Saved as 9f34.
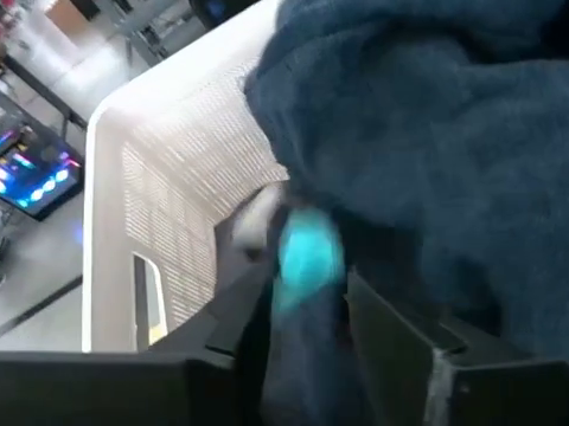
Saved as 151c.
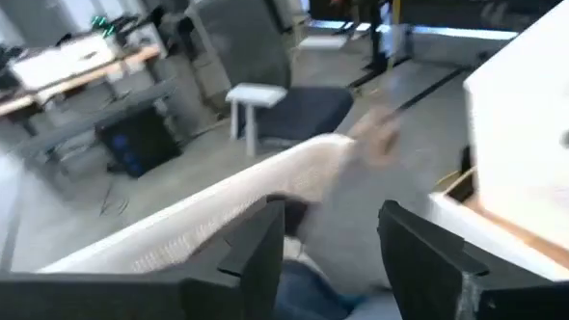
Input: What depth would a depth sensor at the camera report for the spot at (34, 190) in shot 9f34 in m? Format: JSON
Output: {"value_m": 2.74}
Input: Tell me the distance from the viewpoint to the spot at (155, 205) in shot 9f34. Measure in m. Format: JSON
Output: {"value_m": 0.28}
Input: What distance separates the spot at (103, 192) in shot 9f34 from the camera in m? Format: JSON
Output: {"value_m": 0.22}
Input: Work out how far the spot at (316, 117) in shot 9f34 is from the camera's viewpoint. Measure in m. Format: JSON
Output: {"value_m": 0.13}
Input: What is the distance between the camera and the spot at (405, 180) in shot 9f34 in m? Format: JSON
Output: {"value_m": 0.12}
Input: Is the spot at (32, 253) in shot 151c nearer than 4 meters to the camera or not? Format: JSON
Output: {"value": true}
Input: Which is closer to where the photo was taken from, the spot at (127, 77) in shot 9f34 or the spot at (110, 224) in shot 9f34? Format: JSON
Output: {"value": "spot at (110, 224) in shot 9f34"}
